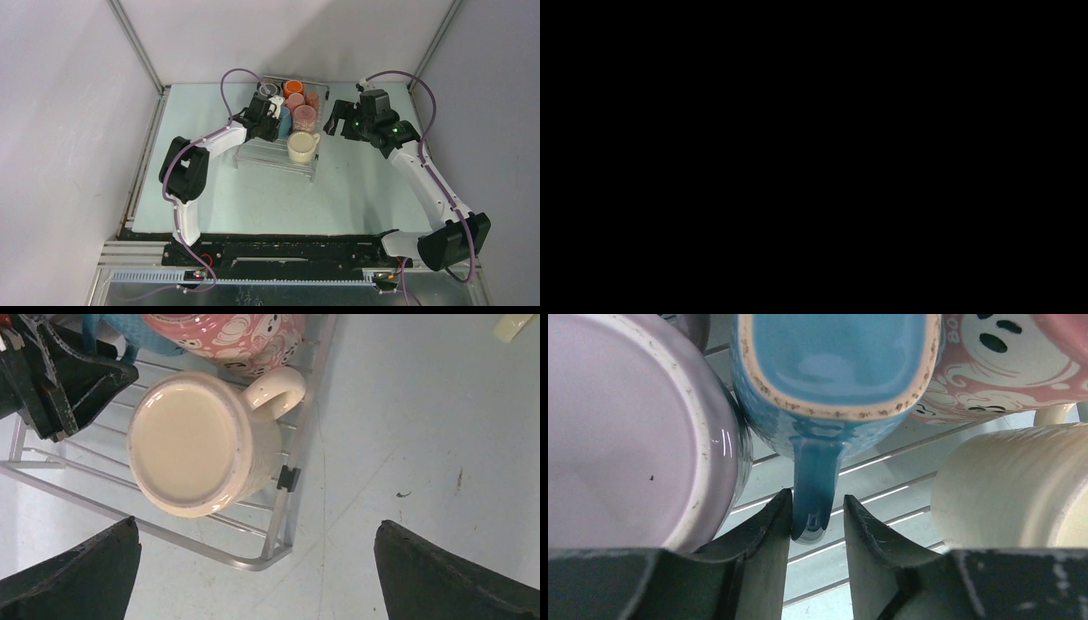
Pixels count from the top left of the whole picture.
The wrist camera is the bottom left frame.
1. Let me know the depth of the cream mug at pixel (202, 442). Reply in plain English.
The cream mug at pixel (202, 442) has a depth from the camera of 11.1 inches.
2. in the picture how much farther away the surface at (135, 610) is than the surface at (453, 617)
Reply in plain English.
Taking the surface at (453, 617) as the reference, the surface at (135, 610) is farther away by 14.5 inches.
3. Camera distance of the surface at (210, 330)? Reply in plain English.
The camera sees the surface at (210, 330) at a depth of 9.8 inches.
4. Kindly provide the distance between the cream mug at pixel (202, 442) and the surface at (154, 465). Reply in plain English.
The surface at (154, 465) lies at a distance from the cream mug at pixel (202, 442) of about 1.7 inches.
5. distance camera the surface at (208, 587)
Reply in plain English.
The surface at (208, 587) is at a depth of 16.7 inches.
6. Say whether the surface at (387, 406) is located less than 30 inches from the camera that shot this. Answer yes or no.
yes
